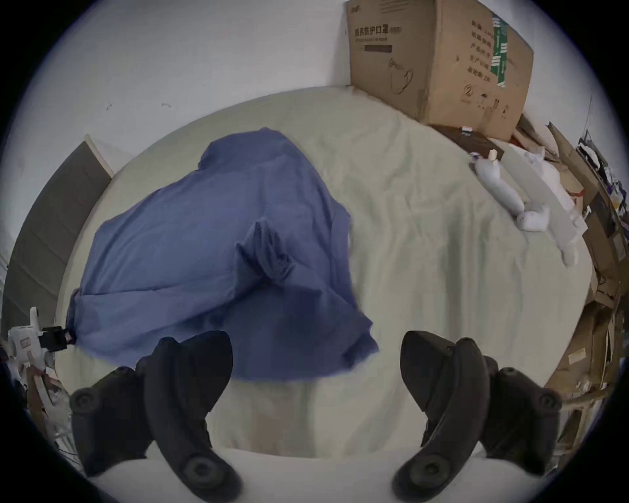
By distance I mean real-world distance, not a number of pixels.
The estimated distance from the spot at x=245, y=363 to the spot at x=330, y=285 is 11.1cm.
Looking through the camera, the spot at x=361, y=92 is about 55.9cm away.
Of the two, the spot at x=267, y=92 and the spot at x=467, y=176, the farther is the spot at x=267, y=92.
